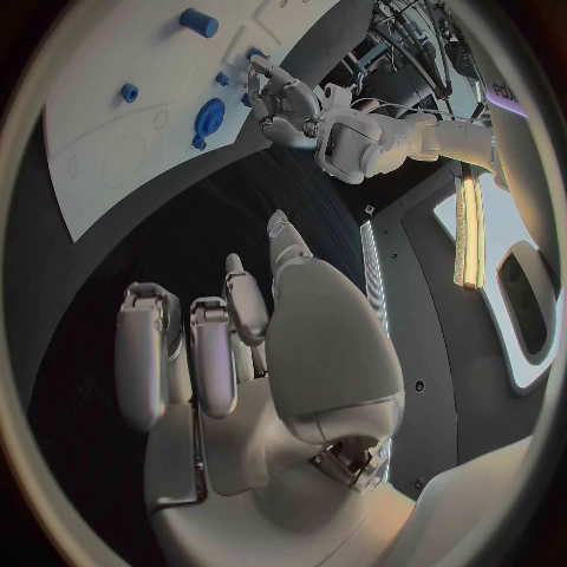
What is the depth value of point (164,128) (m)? About 0.141m from the camera.
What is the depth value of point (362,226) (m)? The camera is 2.635m from point (362,226).
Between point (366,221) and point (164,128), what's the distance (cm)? Just about 312.8cm.
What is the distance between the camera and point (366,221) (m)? Estimated at 2.604m.
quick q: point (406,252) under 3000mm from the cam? yep
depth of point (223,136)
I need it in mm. That's 291mm.
